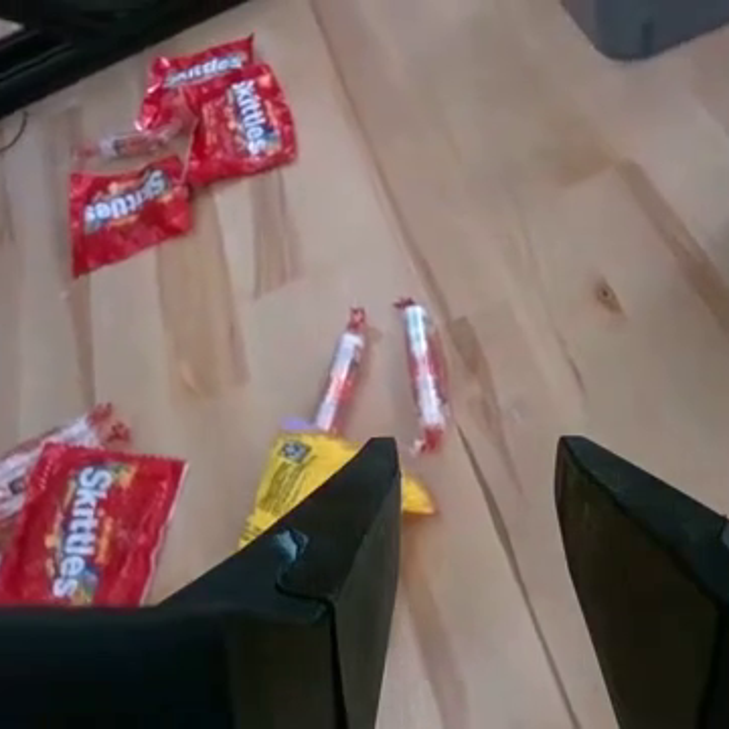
Operator: What's the camera depth reading for the yellow packet at (294,472)?
1. 0.16 meters
2. 0.27 meters
Robot: 2
Operator: In the wrist cam view, is the yellow packet at (294,472) up or down from where the gripper points, and by how much?
1. 0.08 meters up
2. 0.08 meters down
Robot: 2
